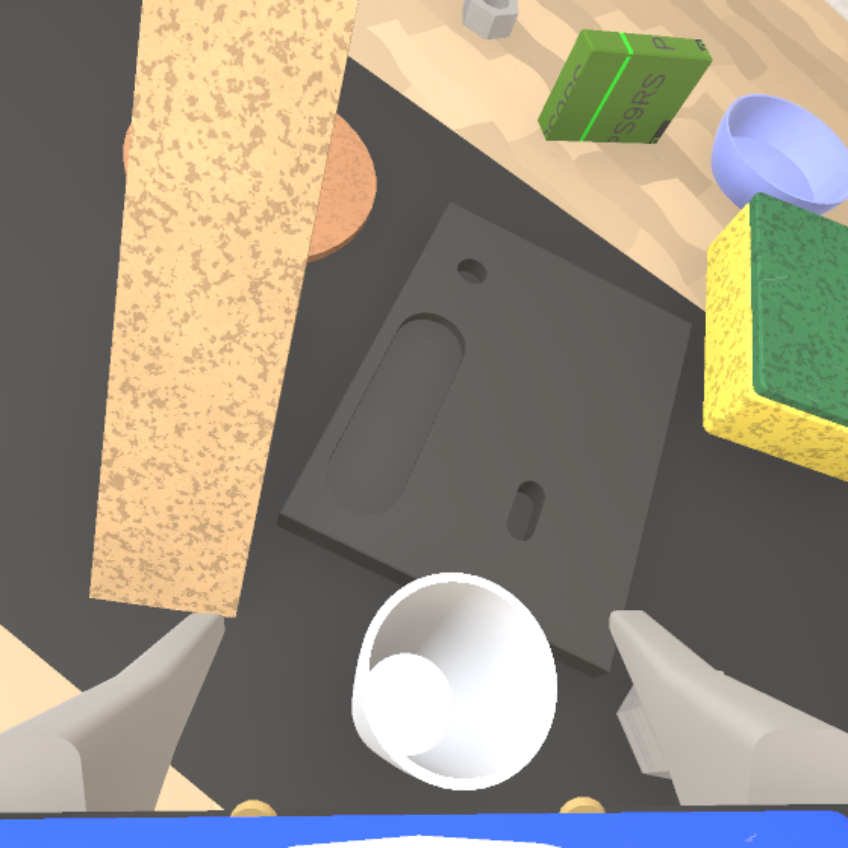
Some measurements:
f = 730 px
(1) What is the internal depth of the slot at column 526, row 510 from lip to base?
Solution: approx. 1 cm
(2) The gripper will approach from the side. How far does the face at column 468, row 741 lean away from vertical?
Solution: approx. 9°
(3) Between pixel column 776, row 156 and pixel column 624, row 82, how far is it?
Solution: approx. 12 cm
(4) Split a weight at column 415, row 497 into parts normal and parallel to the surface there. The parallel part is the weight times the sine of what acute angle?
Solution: approx. 0°
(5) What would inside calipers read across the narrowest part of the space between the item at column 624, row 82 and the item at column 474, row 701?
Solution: approx. 25 cm
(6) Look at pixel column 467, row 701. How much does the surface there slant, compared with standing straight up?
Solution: approx. 9°
